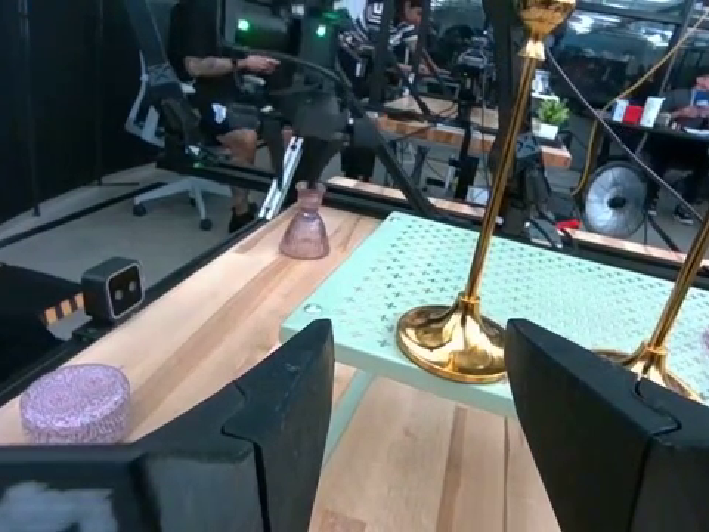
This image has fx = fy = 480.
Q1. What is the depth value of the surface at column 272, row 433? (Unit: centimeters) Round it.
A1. 6 cm

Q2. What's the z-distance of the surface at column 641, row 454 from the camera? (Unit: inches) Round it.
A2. 2 in

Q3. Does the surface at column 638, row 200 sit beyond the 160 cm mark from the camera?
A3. Yes

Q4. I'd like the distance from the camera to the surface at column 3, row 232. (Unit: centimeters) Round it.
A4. 248 cm

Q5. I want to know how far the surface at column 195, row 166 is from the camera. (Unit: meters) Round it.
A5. 0.89 m

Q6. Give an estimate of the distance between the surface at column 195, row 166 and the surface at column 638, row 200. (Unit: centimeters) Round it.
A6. 338 cm

